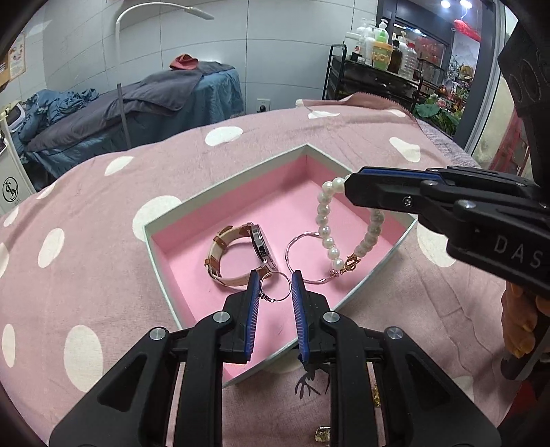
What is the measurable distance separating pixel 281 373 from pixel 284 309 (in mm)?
55

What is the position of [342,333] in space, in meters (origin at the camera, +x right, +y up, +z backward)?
(0.025, -0.040, -0.066)

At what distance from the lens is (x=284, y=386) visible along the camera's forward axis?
0.12 m

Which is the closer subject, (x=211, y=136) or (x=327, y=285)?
(x=327, y=285)

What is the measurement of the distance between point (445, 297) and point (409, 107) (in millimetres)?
865

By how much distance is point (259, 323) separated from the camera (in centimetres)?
15.8

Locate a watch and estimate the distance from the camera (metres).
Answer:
[241, 254], 0.200 metres

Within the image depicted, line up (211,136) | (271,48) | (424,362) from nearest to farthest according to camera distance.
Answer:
(424,362), (211,136), (271,48)

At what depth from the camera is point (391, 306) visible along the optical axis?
0.16 metres

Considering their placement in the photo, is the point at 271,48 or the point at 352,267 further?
the point at 271,48

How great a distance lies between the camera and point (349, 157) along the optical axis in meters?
0.29

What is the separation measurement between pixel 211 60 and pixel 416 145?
127.7 centimetres

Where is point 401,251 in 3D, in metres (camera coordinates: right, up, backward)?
(0.132, -0.031, -0.190)

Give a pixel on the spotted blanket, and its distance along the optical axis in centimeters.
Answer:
(103, 193), 24.7 centimeters

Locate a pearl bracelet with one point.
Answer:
(324, 220)

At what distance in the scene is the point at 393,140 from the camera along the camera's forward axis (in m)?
0.32

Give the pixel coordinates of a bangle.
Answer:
[303,257]

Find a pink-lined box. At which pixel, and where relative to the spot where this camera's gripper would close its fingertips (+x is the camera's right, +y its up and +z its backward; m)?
(192,213), offset (-0.078, 0.043, -0.062)

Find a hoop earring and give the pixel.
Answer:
(275, 288)

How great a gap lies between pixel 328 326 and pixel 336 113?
1.356ft

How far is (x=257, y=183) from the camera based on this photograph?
8.83 inches

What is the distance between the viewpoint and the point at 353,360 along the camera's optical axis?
2.06 inches

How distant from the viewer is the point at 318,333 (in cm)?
7.1
